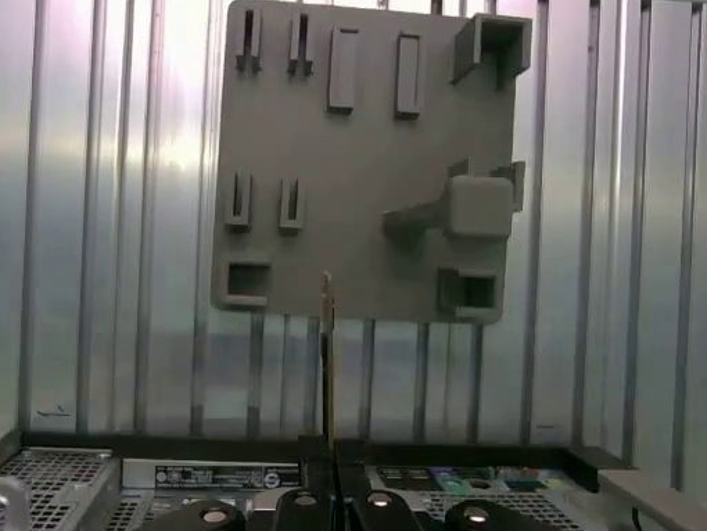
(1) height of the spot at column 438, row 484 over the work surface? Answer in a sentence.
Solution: It's 4.4cm up.
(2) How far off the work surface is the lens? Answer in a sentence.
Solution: The camera is at 38.7cm.
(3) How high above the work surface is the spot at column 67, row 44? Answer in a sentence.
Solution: Its height is 0.0cm.
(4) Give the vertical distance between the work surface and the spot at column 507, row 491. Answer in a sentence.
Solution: It's 5.4cm up.
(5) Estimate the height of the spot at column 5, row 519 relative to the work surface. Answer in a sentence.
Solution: It's 13.5cm up.
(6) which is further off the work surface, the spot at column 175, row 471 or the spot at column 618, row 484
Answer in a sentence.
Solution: It's the spot at column 618, row 484.
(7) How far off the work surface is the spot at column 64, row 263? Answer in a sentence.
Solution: Its height is 0.0cm.
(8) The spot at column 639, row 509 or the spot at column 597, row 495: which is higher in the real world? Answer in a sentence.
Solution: It's the spot at column 639, row 509.
